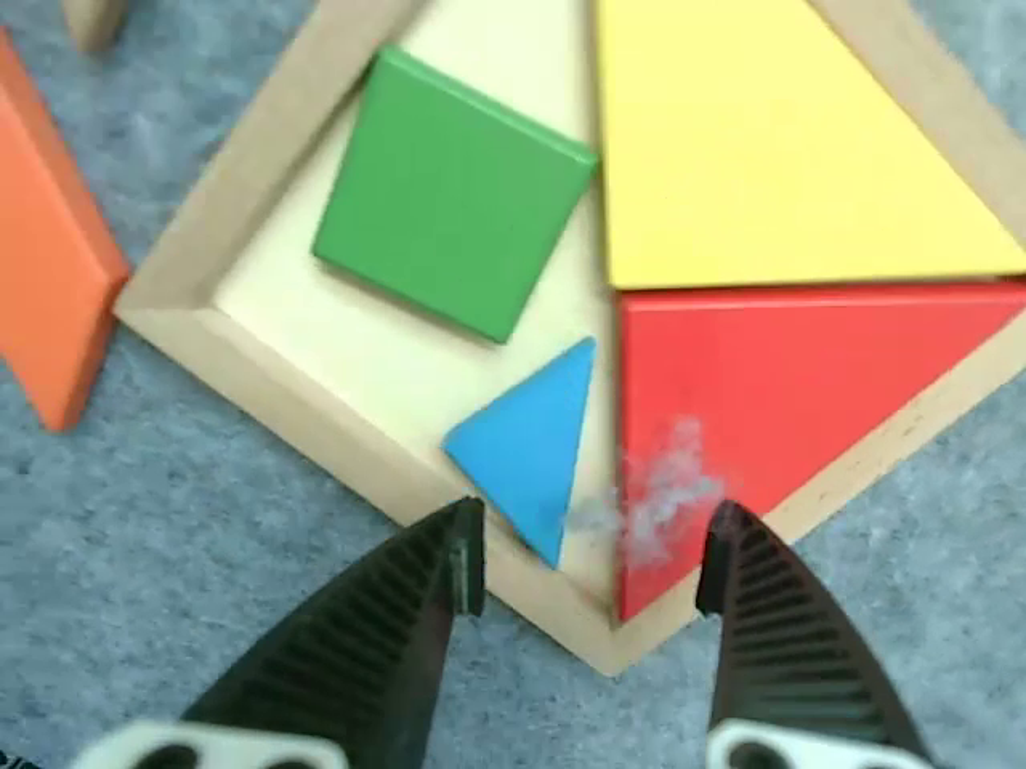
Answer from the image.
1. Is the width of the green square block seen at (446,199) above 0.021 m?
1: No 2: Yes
2
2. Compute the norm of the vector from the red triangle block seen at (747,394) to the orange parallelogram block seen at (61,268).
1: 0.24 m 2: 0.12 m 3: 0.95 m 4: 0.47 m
2
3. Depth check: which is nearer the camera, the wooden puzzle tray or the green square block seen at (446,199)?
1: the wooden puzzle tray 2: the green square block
2
